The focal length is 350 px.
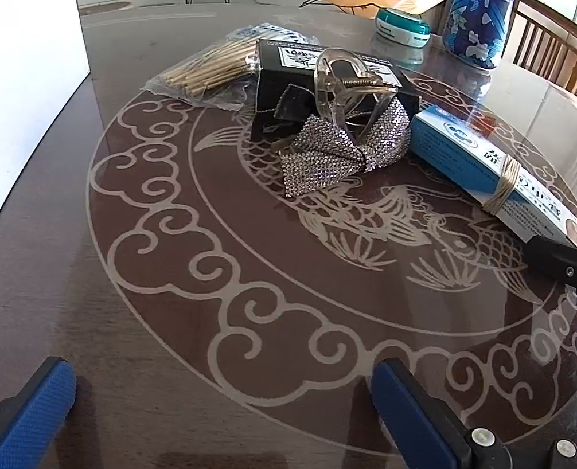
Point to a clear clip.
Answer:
(336, 92)

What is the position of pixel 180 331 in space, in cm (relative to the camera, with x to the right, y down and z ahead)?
(-3.8, 3.5, 11.9)

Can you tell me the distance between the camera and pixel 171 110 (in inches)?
8.34

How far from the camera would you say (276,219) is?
6.30 inches

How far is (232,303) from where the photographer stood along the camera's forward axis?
13.0 cm

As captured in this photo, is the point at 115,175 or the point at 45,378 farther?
the point at 115,175

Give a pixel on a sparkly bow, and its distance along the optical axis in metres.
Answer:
(345, 149), 0.167 metres

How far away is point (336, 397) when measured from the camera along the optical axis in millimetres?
112

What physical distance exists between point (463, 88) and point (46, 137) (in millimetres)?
391

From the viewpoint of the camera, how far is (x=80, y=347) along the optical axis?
10.7cm

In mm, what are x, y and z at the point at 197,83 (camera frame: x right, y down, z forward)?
(-58, -104, 220)

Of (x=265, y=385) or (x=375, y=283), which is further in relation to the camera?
(x=375, y=283)

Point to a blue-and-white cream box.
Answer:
(488, 166)

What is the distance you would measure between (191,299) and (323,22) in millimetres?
410

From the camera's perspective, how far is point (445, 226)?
0.579ft

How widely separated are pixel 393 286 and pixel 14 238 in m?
0.18

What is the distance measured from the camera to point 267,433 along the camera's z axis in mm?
101

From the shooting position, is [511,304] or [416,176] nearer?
[511,304]

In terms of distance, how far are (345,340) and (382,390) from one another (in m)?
0.03

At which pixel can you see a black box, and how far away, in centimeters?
(288,74), 18.9 centimeters

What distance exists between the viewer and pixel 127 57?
272 millimetres
